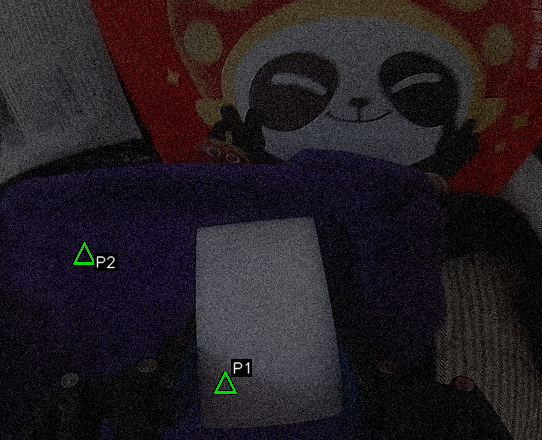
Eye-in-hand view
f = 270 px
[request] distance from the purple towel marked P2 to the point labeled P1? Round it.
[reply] 13 cm
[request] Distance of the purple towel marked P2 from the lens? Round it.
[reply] 15 cm
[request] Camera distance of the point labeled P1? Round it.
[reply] 8 cm
